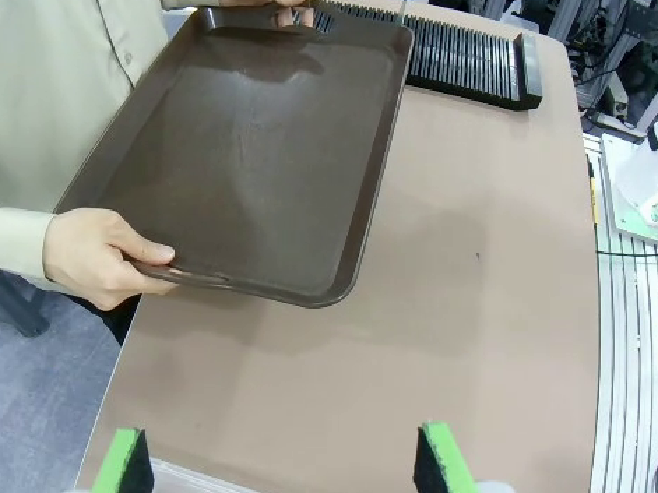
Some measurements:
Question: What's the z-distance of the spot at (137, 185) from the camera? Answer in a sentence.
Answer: The scene depth at the spot at (137, 185) is 19.1 inches.

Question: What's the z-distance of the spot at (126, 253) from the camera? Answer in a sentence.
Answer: The camera is separated from the spot at (126, 253) by 15.4 inches.

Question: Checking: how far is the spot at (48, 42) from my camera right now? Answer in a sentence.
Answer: The distance from the camera to the spot at (48, 42) is 16.2 inches.

